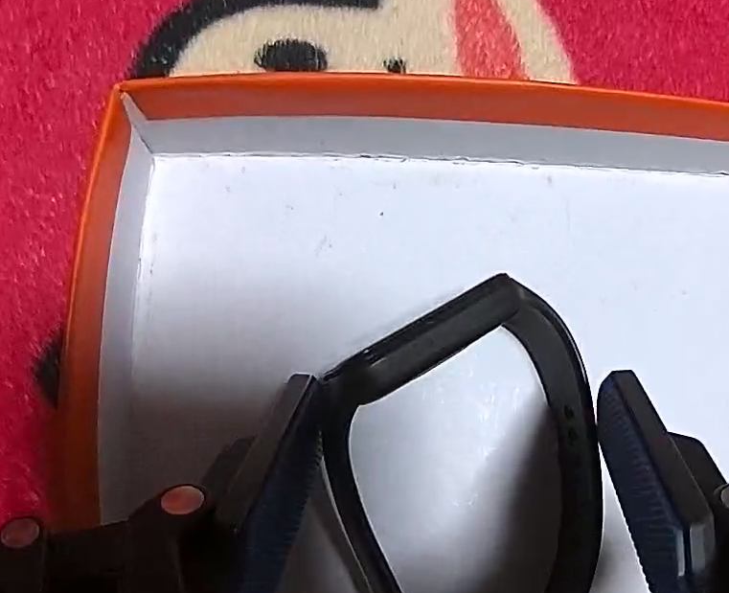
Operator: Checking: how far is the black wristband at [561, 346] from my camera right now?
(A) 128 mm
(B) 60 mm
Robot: (A) 128 mm
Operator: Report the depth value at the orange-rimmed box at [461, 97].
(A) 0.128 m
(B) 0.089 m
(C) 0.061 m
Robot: (A) 0.128 m
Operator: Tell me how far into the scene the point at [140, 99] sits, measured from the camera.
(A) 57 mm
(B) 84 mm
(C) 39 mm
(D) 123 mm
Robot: (D) 123 mm
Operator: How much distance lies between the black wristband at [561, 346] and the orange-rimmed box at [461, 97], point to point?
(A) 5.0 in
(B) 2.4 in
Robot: (B) 2.4 in
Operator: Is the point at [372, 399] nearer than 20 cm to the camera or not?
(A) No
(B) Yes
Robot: (B) Yes
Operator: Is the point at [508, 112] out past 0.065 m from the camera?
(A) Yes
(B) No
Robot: (A) Yes
